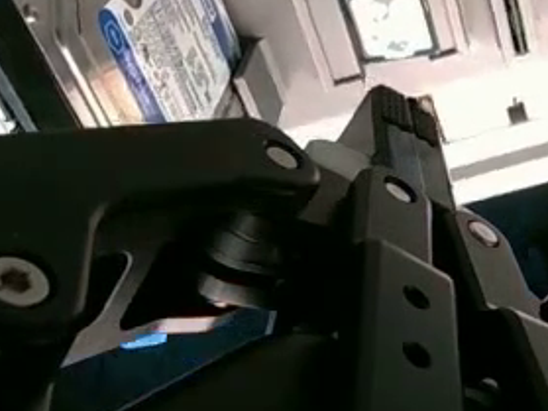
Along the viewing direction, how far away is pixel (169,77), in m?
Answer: 0.266 m
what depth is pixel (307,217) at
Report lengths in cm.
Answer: 11.2 cm
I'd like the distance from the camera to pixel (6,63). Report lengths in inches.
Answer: 8.1 in
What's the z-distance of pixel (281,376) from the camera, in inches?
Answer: 3.3 in
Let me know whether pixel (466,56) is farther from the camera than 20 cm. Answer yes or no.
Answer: yes
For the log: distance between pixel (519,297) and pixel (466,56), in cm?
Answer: 24.0 cm
